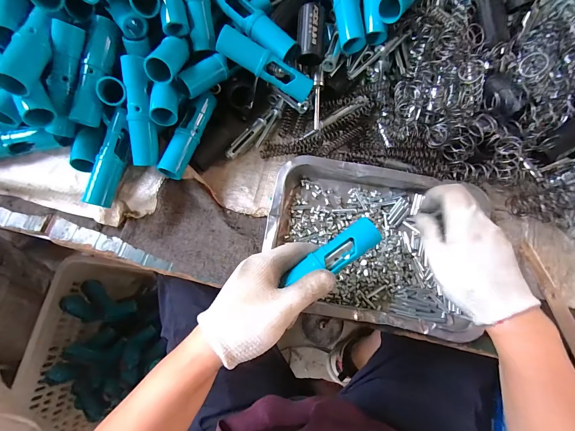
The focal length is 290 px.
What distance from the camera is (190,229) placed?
14.78 inches

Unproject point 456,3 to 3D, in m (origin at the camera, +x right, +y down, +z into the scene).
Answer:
(0.199, -0.249, 0.337)

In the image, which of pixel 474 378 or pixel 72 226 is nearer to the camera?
pixel 72 226

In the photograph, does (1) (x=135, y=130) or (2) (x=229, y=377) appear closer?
(1) (x=135, y=130)

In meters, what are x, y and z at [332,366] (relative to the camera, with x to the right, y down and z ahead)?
(0.123, 0.415, 0.782)

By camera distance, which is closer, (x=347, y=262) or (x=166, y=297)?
(x=347, y=262)

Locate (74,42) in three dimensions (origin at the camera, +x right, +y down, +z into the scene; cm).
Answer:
(-23.3, -18.9, 31.2)

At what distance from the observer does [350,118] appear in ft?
1.283

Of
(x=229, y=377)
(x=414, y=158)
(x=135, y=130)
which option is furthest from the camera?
(x=229, y=377)

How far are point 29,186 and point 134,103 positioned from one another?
182mm

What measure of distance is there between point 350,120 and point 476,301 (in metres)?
0.261

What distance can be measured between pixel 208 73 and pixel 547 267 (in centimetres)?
47.1

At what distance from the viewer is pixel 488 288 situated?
25.5 centimetres

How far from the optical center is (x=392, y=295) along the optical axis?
335mm

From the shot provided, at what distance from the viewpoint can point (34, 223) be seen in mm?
388

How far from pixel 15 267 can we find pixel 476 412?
3.130 feet

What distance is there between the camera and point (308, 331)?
0.856 meters

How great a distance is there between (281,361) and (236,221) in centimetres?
27.6

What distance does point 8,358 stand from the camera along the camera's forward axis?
2.308ft

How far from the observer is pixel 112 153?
1.099 feet

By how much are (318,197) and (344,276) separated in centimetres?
10.4

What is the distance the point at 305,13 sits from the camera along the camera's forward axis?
34.6 cm

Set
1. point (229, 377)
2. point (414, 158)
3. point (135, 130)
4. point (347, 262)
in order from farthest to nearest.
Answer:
point (229, 377)
point (414, 158)
point (135, 130)
point (347, 262)
